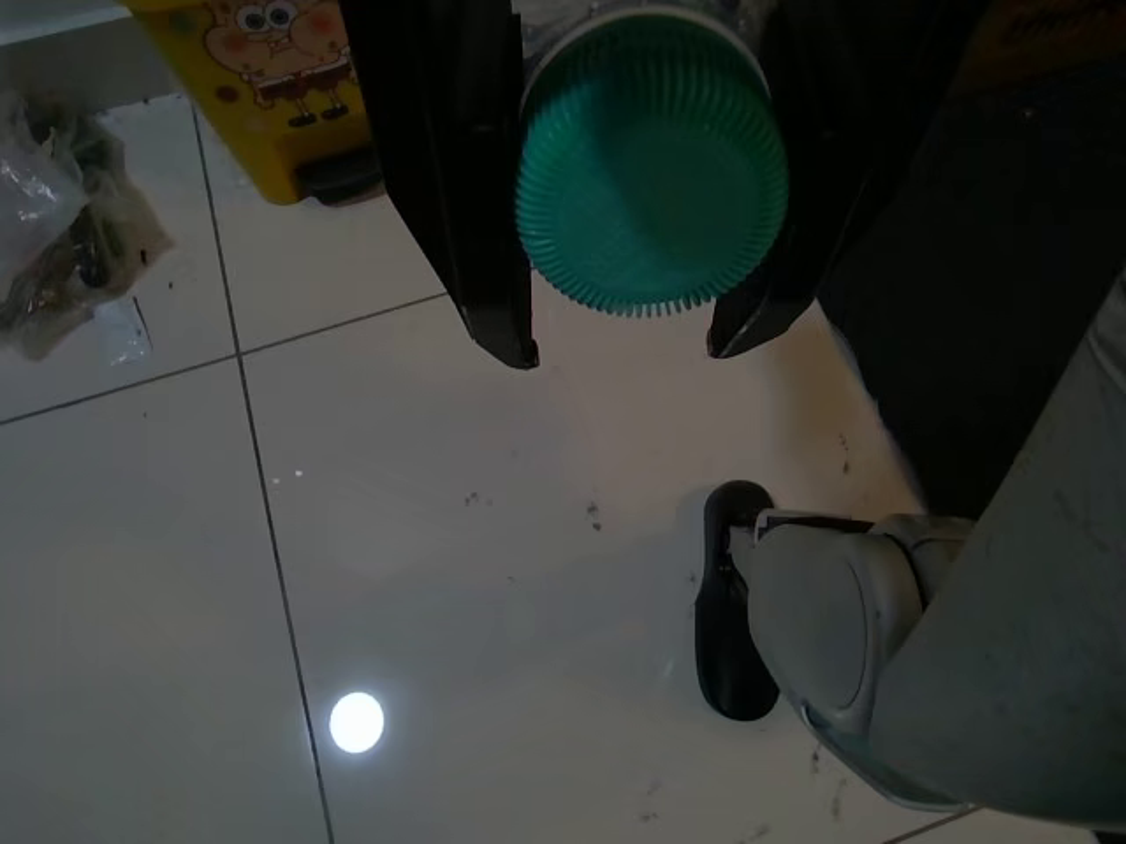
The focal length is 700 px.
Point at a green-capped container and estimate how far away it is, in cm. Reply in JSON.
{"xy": [653, 167], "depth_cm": 6.7}
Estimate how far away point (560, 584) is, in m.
0.608
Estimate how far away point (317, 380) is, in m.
0.651
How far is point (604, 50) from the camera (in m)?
0.064
